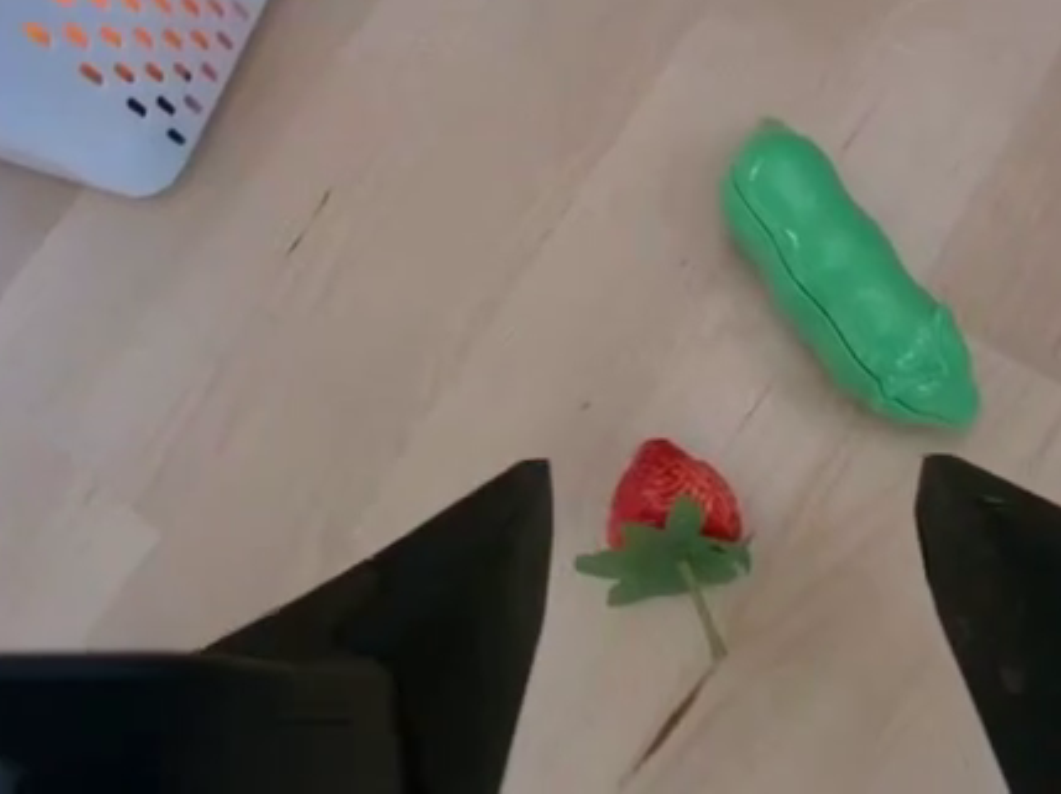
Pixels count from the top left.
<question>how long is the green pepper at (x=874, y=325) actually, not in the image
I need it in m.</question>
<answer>0.084 meters</answer>
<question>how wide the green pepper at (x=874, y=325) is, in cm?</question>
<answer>2.8 centimeters</answer>
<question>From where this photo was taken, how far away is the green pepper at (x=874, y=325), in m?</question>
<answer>0.182 meters</answer>
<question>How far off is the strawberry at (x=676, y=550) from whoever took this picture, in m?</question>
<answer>0.172 meters</answer>
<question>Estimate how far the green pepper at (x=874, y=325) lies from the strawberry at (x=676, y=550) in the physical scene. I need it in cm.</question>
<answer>6.7 centimeters</answer>
